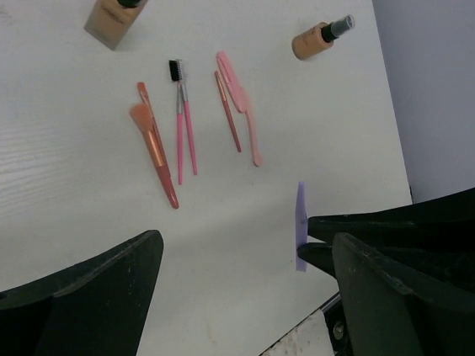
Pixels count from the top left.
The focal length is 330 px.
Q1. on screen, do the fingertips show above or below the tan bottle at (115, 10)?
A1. below

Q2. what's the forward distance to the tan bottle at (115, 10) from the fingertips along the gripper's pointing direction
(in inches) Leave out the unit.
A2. 8.5

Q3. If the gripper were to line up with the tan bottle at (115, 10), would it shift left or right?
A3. left

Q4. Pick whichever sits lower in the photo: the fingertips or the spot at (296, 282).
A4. the spot at (296, 282)

